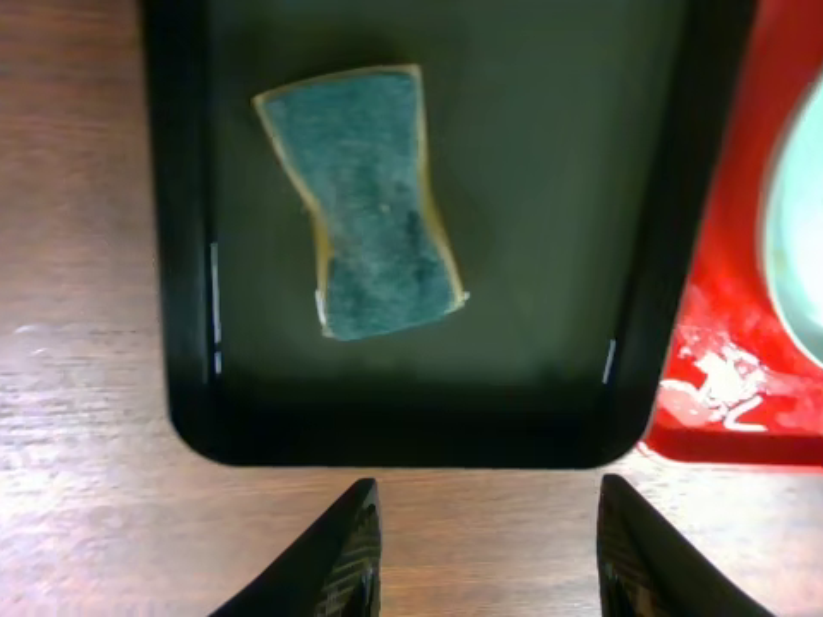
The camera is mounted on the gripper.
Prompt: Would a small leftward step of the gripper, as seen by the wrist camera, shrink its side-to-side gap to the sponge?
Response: Yes

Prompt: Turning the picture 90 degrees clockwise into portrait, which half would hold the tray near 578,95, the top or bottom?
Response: Bottom

